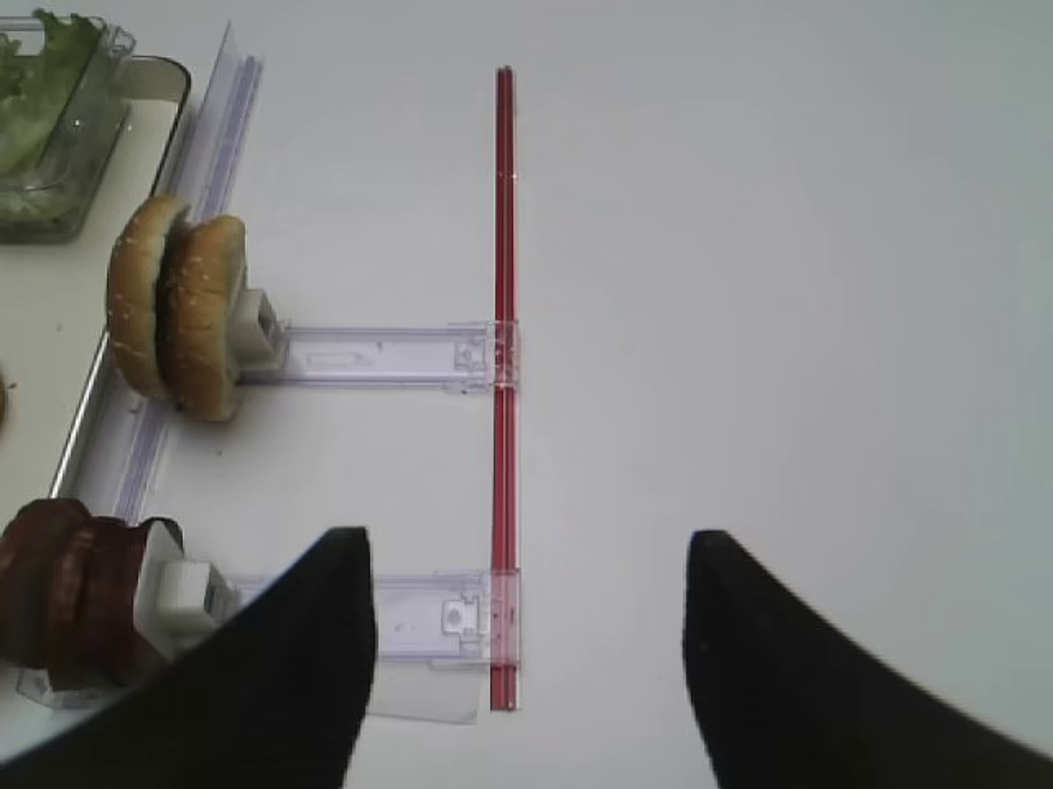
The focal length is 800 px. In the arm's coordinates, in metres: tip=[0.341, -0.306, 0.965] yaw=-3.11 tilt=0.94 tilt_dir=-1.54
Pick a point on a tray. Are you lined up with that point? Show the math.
Tray: pixel (53, 321)
Going straight down, the gripper lands at: (522, 745)
Gap right in the picture ~ -0.237 m
Gap up in the picture ~ 0.193 m
Picture right, in the arm's axes = (cos(yaw), sin(yaw)) = (cos(-3.11), sin(-3.11)) = (-1.000, -0.032)
Picture up, in the arm's axes = (-sin(yaw), cos(yaw)) = (0.032, -1.000)
Move = gap right * picture right + gap up * picture up = -0.237 * (-1.000, -0.032) + 0.193 * (0.032, -1.000) = (0.243, -0.185) m
Target = tip + move = (0.341, -0.306) + (0.243, -0.185) = (0.584, -0.491) m
Length of the move = sqrt(0.243**2 + (-0.185)**2) = 0.305 m
Lined up (within 0.02 m)? 0.305 >= 0.02, so no
